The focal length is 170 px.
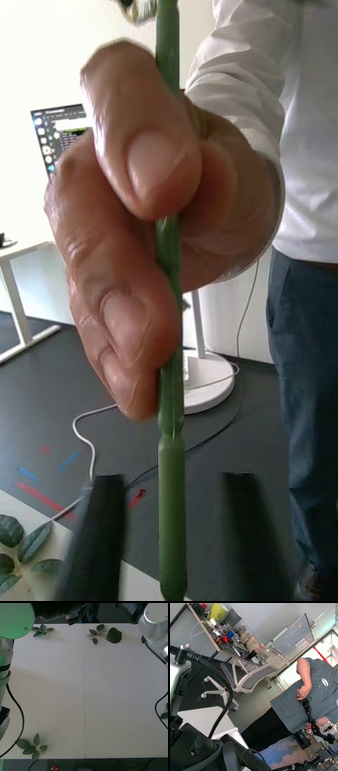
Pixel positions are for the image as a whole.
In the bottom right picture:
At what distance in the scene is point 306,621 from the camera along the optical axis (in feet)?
12.575

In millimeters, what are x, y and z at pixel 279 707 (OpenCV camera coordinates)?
(221, 178, 1445)

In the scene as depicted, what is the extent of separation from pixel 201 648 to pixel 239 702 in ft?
3.669

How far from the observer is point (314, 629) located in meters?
4.710

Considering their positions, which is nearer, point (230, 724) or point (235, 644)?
point (230, 724)

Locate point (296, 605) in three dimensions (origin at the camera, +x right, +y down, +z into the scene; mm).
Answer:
(834, -1585, 3336)

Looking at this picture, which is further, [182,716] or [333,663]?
[333,663]

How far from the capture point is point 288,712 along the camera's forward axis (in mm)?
1411

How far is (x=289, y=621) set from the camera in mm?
3662

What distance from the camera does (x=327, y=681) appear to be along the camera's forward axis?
1318 millimetres

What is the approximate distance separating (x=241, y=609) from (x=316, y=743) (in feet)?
13.424

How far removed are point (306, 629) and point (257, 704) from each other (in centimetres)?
221.3

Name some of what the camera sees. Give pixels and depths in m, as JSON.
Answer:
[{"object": "cluttered desk", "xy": [223, 636], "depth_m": 2.098}, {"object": "swivel chair", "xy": [245, 678], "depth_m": 2.160}]

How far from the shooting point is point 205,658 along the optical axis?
305.7cm

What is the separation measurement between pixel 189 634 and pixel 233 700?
1158 millimetres

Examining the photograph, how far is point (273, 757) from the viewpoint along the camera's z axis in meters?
2.787

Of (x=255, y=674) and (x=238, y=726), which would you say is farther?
(x=238, y=726)

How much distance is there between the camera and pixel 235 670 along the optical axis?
7.360 ft
